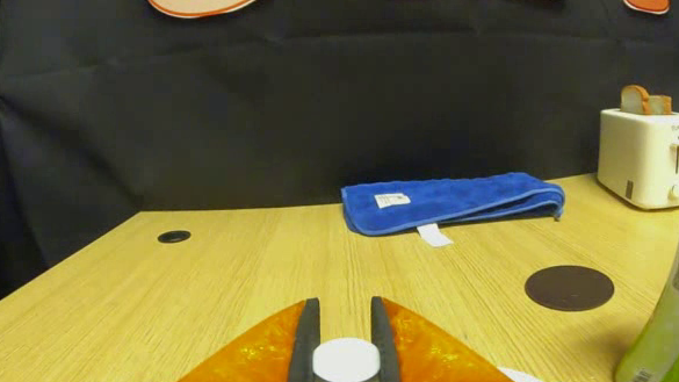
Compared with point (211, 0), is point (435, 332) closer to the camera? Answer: yes
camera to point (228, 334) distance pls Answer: 313 mm
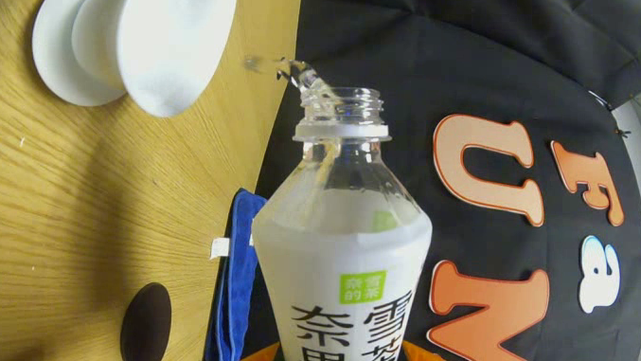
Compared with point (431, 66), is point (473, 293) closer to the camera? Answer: yes
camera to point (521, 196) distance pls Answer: 603 mm
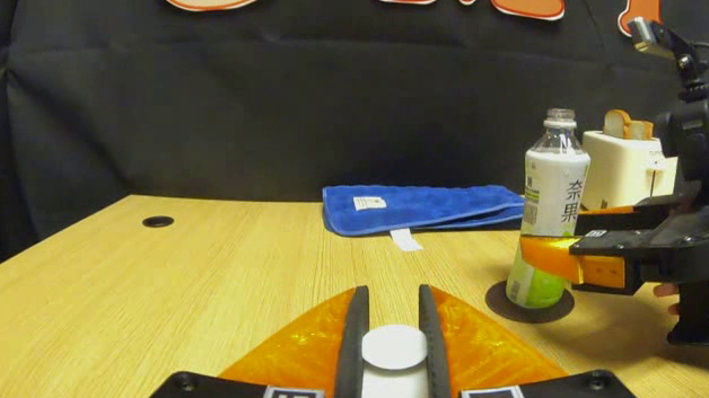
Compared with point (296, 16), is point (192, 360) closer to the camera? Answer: yes
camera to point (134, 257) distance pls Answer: 426 mm
